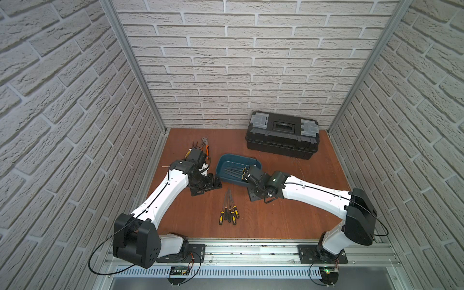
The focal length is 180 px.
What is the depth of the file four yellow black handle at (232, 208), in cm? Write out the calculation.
Physical size ≈ 16.2 cm
Edges: (229, 192), (234, 224)
Size in the image = √((234 − 229)² + (224 − 192)²) = 32 px
Depth = focal length × physical size ÷ size in the image = 180 × 16.2 ÷ 32 = 91.1 cm
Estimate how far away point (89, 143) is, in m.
0.639
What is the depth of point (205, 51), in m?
0.864
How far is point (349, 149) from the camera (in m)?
1.068
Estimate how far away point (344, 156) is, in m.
1.111
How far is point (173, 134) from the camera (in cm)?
120.7
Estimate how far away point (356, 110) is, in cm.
101.1
